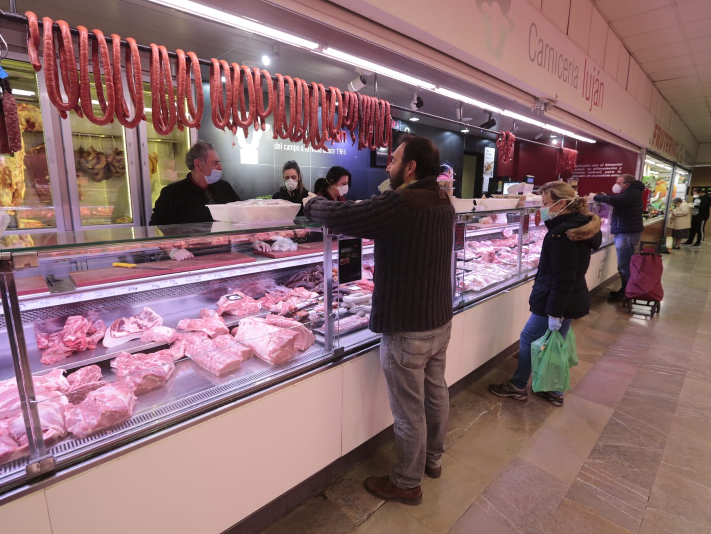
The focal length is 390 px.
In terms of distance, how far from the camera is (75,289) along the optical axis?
2031 millimetres

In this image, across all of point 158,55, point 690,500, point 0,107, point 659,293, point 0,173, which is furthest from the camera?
point 659,293

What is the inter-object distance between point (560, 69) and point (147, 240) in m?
5.22

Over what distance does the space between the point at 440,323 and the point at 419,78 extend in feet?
8.55

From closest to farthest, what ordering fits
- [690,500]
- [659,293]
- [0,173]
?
[690,500]
[0,173]
[659,293]

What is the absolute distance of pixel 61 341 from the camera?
1.93 metres

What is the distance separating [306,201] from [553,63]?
13.5 feet

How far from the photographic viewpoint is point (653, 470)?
2.76 meters

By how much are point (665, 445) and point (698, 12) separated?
17.6 feet

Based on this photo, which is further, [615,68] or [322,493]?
[615,68]

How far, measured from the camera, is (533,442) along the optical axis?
302cm

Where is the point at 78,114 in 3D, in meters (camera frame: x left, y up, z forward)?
(1.41, 0.78, 1.92)

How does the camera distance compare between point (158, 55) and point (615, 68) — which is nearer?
point (158, 55)

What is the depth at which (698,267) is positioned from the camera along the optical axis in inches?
415

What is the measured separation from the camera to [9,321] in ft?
4.03

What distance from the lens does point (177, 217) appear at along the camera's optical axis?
3.63 metres

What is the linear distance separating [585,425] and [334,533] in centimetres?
231

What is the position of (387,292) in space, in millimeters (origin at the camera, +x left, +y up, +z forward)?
(-172, -143, 2156)

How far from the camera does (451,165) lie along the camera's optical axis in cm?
916

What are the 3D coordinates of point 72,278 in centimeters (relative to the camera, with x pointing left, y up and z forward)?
(162, -6, 215)

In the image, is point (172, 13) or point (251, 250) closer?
point (251, 250)

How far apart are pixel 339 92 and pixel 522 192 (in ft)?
13.4

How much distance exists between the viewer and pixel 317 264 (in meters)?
3.19
